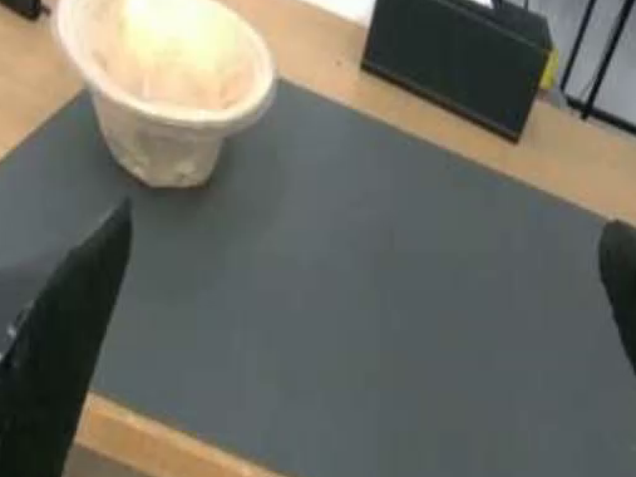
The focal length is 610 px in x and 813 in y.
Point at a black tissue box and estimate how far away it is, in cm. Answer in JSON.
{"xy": [478, 59], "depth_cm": 65.9}
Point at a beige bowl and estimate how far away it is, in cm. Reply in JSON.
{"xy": [177, 72], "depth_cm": 48.4}
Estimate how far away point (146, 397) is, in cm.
30.3
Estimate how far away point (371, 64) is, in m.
0.69
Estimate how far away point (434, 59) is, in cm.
67.1
